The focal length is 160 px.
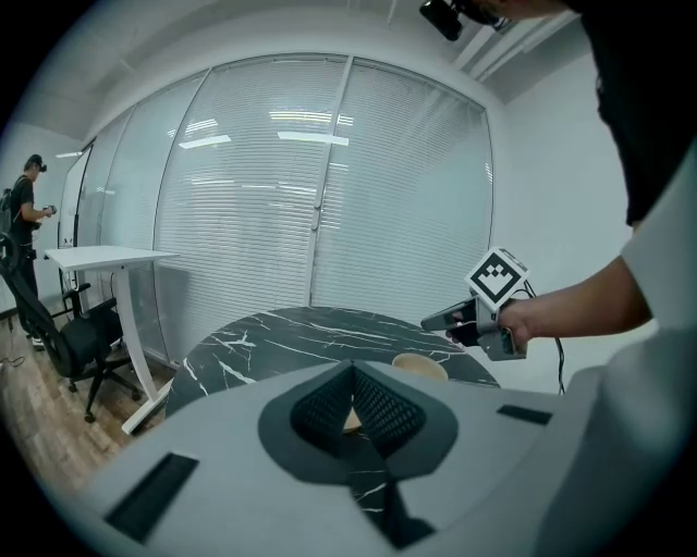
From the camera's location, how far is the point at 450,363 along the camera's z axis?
0.40 meters

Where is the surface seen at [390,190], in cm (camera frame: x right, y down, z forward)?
(21.4, -44.6, 77.0)

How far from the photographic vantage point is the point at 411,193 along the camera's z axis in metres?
0.78

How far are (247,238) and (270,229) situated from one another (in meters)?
0.13

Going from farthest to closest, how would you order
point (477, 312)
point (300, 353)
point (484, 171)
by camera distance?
point (484, 171) → point (300, 353) → point (477, 312)

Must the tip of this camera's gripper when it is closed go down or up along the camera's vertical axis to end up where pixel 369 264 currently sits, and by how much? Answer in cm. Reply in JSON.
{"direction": "up", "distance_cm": 11.8}

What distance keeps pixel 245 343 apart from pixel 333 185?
76.0 cm

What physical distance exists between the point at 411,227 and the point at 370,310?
0.48 metres

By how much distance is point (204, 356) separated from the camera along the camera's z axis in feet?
0.91

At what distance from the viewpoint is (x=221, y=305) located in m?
0.78

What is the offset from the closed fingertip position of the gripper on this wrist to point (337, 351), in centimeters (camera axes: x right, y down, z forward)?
(-3.9, 14.6, 30.6)

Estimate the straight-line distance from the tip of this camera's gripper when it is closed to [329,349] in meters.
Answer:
0.35

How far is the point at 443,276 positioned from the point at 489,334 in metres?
0.75

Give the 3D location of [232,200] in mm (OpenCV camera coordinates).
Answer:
(-606, -404, 708)

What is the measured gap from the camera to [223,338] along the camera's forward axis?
0.36 m

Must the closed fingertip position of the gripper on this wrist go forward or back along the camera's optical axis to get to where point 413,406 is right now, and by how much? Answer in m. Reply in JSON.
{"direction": "back", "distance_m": 0.055}

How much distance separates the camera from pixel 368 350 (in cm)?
44.3

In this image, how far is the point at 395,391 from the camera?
0.07 meters

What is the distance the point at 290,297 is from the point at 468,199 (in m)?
1.17

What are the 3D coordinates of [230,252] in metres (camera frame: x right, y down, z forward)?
(-0.619, -0.130, 0.748)

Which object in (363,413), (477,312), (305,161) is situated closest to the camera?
(363,413)

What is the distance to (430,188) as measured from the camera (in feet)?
2.56

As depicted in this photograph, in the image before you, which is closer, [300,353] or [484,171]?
[300,353]

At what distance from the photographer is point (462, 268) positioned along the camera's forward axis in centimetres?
85.6

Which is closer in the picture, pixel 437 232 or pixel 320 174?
pixel 320 174

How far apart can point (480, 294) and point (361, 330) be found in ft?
1.44
